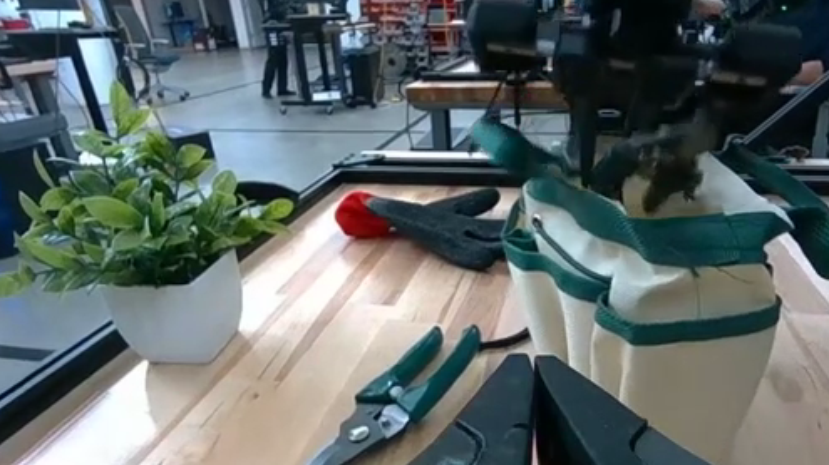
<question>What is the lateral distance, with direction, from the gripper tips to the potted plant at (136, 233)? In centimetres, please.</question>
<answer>left 21.5</answer>
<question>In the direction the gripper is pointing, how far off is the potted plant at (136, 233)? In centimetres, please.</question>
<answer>21.2</answer>
